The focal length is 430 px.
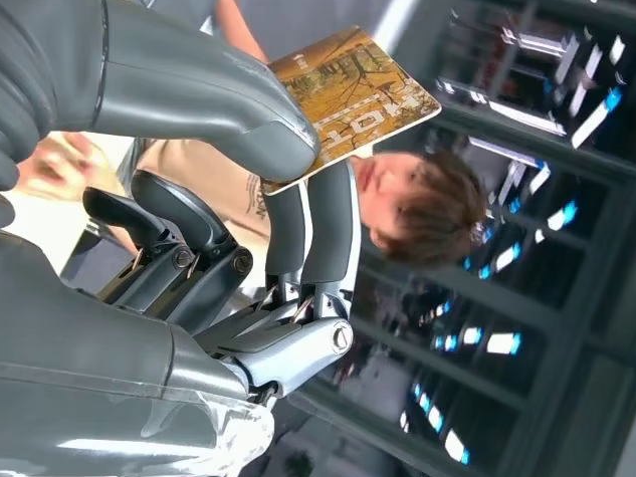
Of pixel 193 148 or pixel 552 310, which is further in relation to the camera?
pixel 552 310

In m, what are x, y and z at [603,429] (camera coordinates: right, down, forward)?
(1.810, 1.213, 2.740)

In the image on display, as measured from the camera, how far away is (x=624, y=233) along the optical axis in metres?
2.87

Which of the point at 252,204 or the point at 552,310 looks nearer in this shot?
the point at 252,204

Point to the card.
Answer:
(356, 92)

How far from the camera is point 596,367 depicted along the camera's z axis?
2824 mm

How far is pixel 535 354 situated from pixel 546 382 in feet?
0.61

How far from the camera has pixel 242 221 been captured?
34.92 inches

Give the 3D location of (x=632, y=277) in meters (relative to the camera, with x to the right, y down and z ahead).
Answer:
(2.030, 0.254, 2.810)

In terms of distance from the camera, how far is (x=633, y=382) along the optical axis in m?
2.72

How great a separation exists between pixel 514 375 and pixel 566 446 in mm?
515

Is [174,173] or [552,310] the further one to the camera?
[552,310]

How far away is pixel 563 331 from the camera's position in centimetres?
294.8

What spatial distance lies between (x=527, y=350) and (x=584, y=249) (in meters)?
0.79

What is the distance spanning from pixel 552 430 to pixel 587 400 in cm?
30.3

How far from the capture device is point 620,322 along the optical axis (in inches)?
110.40

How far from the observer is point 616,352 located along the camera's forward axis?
2.79 m

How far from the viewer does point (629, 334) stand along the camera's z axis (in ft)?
9.10
